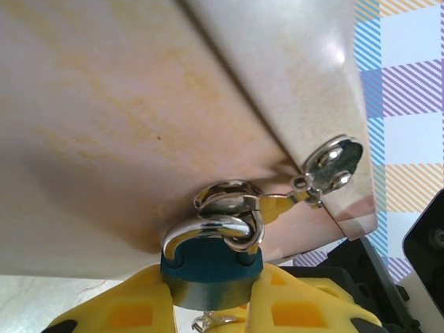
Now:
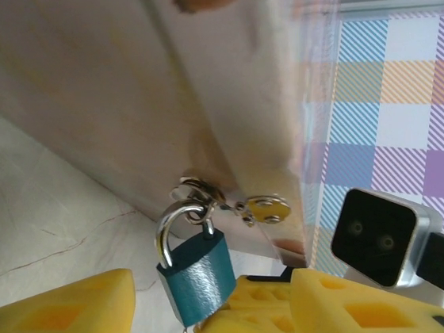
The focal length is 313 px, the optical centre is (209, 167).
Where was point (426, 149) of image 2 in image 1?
[441, 58]
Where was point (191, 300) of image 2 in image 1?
moved
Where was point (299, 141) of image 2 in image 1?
moved
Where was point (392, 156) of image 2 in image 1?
[401, 75]
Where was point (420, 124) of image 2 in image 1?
[431, 32]
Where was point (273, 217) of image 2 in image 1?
moved
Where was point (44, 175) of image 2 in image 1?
out of view
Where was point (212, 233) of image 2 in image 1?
moved
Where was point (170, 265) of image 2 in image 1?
moved
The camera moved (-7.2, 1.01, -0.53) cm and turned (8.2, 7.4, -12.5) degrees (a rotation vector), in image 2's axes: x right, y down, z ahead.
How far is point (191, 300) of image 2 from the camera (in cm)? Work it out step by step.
In image 1: it moved, so can't triangulate
Depth by eye ≈ 10.1 cm
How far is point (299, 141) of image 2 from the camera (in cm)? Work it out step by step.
In image 1: it moved, so can't triangulate
Depth by eye ≈ 7.5 cm
